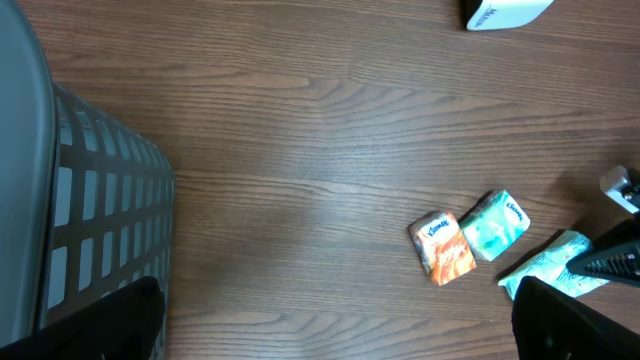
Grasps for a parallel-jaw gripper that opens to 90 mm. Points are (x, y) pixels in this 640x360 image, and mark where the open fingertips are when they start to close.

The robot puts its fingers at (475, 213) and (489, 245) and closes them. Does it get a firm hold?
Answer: No

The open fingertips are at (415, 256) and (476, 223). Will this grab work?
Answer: No

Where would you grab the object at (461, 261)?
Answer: [[458, 210], [478, 265]]

